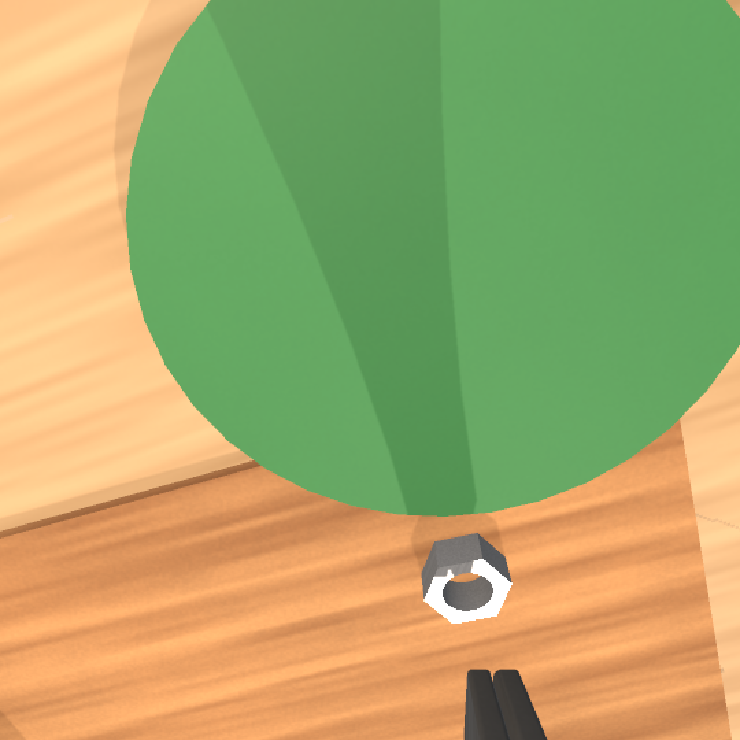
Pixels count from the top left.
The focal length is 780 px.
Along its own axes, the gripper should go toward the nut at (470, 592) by 0 mm to the left and 9 mm up.
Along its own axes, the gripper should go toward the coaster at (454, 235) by 8 mm to the left and 71 mm up.
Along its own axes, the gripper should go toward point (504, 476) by 3 mm to the right and 33 mm up.
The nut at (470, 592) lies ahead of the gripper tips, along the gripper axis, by 17 mm.
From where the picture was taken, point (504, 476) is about 122 mm away.
